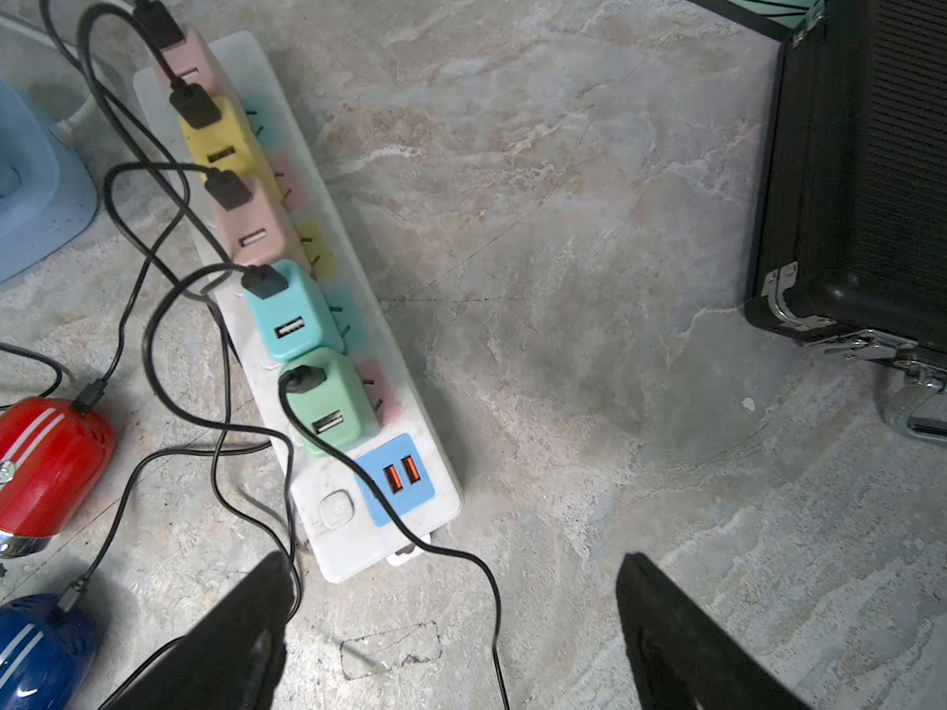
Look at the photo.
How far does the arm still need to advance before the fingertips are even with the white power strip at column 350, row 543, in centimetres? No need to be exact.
Looks like 8 cm.

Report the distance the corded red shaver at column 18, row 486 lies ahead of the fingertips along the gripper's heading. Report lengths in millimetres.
Something like 85 mm.

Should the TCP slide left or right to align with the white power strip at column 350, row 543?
Pretty sure it's left.

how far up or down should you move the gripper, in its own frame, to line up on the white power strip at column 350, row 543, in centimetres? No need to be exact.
Shift 8 cm down.

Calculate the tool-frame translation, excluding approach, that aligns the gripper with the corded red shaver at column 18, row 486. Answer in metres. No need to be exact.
Move 0.22 m left and 0.06 m down.

